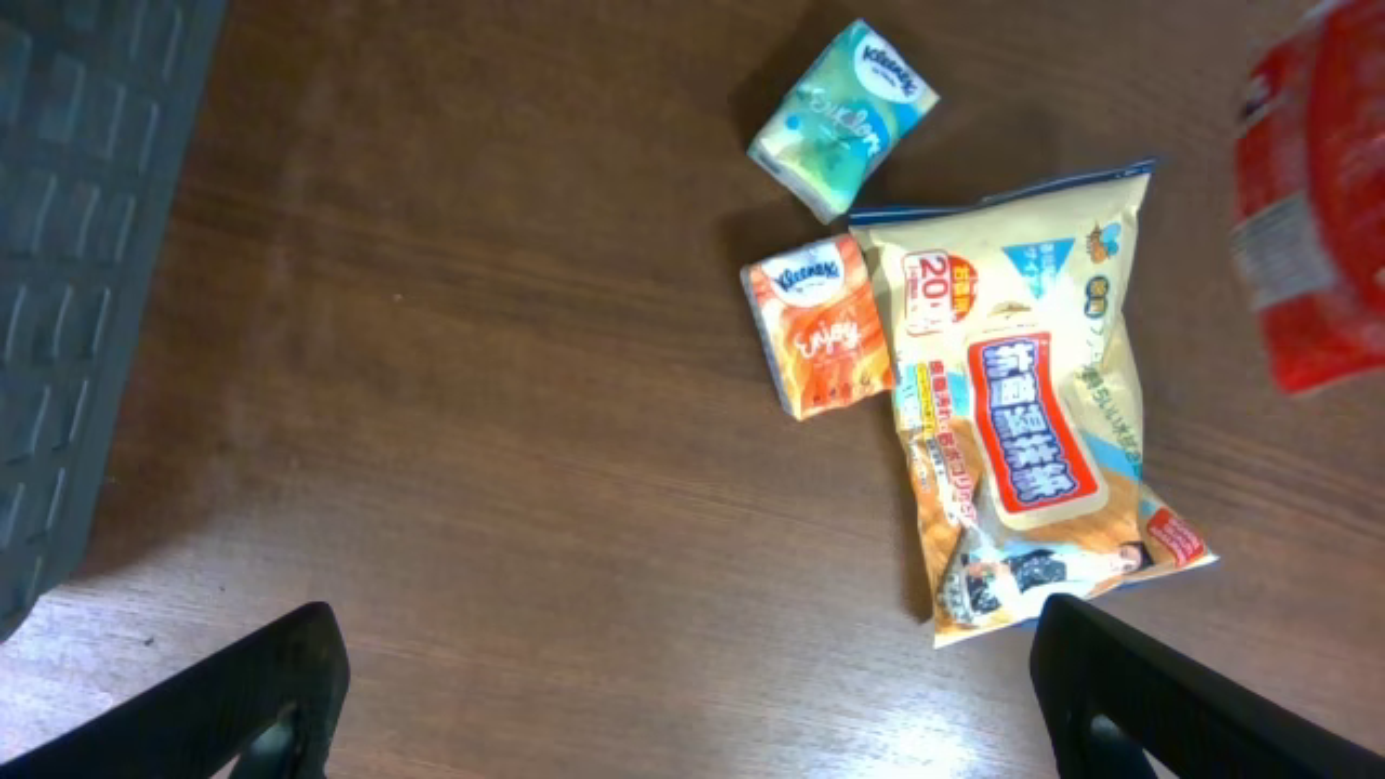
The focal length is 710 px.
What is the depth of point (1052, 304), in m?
0.328
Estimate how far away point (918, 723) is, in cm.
37.0
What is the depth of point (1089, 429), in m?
0.336
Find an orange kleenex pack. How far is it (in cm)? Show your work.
Location: (810, 295)
Endpoints: (796, 249), (846, 405)
Size in pixels = √((846 - 796)² + (405 - 249)²) = 164 px
Physical size ≈ 7.6 cm
Distance = focal length · physical size / size in pixels = 710 · 7.6 / 164 = 32.9 cm
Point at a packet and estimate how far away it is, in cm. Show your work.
Location: (858, 100)
Endpoints: (786, 188), (896, 57)
Size in pixels = √((896 - 786)² + (188 - 57)²) = 171 px
Physical size ≈ 7.6 cm
Distance = focal length · physical size / size in pixels = 710 · 7.6 / 171 = 31.6 cm
